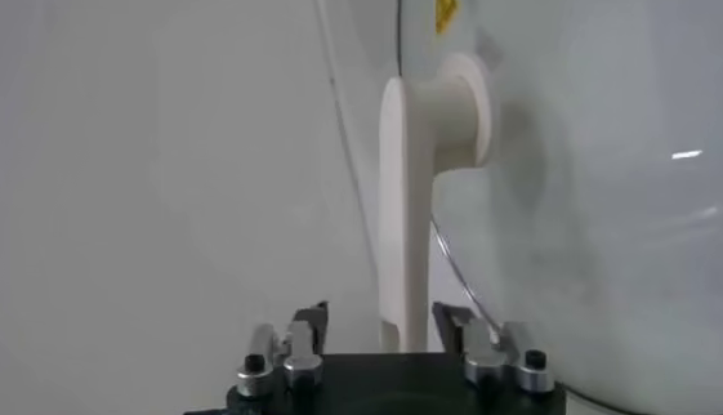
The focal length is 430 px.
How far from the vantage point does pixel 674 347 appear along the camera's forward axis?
0.169m

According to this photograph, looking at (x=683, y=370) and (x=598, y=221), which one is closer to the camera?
(x=683, y=370)

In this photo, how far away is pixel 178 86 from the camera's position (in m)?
0.548

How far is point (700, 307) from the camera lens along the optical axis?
0.514 feet

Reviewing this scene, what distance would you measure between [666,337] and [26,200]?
63.7 cm

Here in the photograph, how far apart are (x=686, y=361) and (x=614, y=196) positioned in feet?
0.230

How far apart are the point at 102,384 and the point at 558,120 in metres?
0.615

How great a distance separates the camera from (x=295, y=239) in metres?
0.596

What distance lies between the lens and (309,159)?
59.5cm

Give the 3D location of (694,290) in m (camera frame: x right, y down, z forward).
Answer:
(0.124, 0.031, 0.158)

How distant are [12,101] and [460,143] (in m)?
0.565

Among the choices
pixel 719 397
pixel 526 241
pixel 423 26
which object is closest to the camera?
pixel 719 397

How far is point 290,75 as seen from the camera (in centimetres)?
58.2

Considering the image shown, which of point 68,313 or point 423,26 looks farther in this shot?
point 68,313

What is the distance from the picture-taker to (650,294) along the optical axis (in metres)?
0.175

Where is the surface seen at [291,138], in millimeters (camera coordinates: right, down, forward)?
(-96, -95, 587)

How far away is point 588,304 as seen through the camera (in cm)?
21.1

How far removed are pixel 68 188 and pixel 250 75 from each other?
0.884ft

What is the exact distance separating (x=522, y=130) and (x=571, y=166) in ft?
0.125

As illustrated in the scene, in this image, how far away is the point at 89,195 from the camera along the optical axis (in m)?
0.528

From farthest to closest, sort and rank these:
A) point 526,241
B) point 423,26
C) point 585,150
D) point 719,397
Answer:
1. point 423,26
2. point 526,241
3. point 585,150
4. point 719,397

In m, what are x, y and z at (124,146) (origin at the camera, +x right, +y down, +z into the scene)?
(-0.301, -0.078, 0.535)
